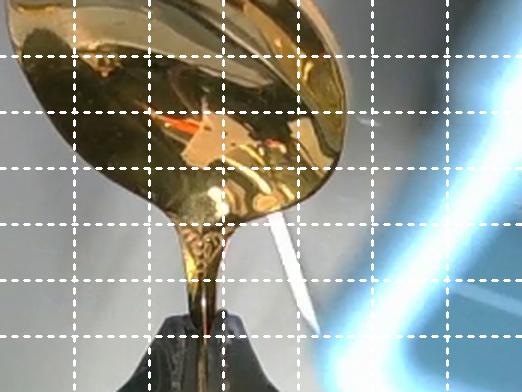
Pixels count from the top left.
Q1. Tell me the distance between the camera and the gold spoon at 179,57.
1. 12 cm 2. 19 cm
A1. 1

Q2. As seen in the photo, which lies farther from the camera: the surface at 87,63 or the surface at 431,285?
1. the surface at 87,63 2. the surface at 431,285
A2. 2

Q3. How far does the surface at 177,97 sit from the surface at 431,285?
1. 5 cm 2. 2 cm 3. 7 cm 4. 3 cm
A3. 3

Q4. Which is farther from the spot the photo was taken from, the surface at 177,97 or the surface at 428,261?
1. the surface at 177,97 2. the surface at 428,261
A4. 2

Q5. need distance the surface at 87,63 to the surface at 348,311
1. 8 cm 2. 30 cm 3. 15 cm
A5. 1

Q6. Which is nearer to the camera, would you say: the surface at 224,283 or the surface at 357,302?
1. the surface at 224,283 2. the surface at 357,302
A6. 2

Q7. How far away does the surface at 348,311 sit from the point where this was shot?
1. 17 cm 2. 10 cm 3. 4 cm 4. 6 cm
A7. 1

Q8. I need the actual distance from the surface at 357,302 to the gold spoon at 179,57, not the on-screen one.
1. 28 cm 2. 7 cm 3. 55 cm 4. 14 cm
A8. 2

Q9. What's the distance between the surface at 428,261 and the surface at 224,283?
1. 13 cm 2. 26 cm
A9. 1

